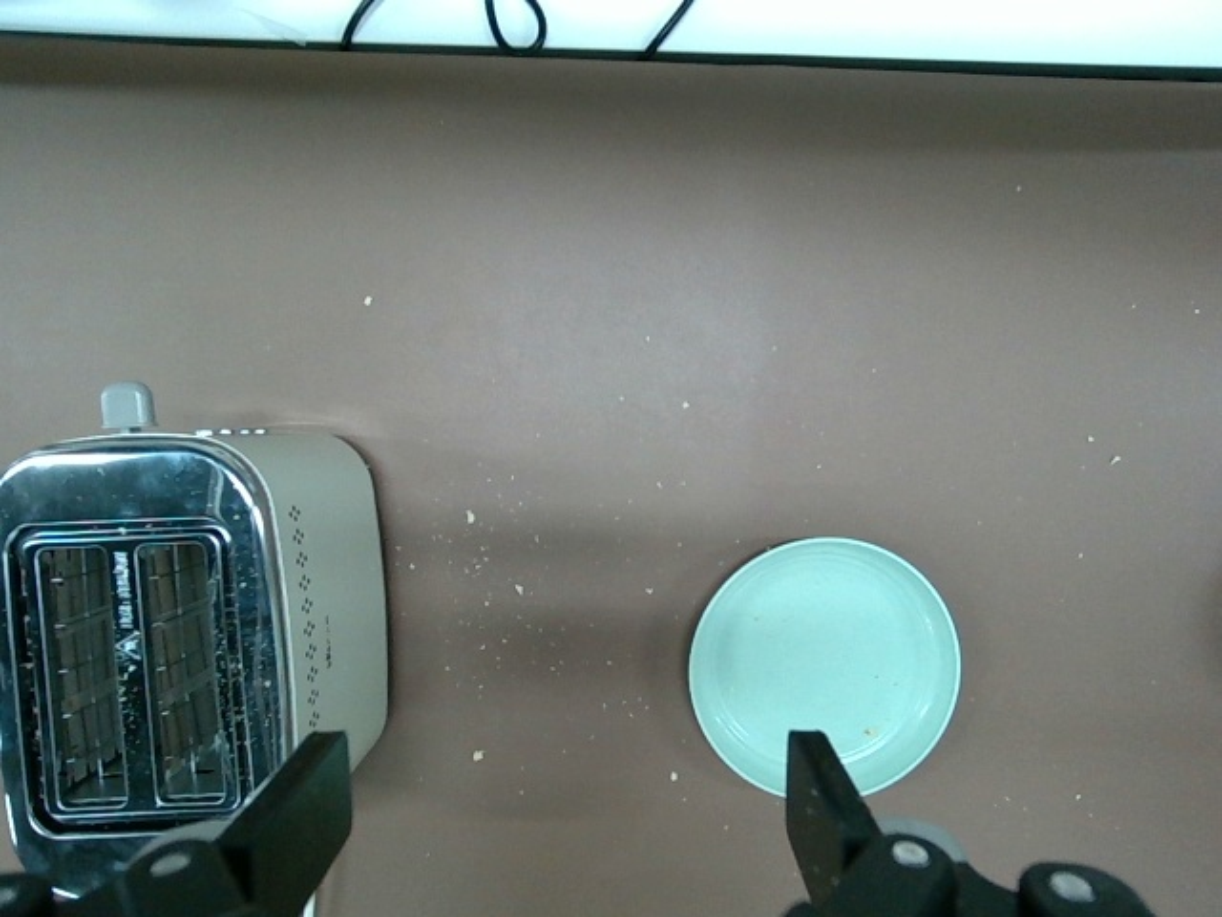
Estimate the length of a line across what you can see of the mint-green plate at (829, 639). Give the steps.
Actual size ~ 19.8 cm
Edge pixels: (690, 666), (959, 666)
Size in pixels = 959 - 690 = 269 px
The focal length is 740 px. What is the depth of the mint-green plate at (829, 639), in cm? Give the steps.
Depth = focal length * actual size / size in pixels = 740 * 19.8 / 269 = 54.5 cm
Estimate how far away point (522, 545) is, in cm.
55.8
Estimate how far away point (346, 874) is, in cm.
57.7
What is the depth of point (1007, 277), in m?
0.542
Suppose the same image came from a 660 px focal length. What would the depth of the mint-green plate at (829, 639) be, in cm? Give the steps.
Depth = focal length * actual size / size in pixels = 660 * 19.8 / 269 = 48.6 cm
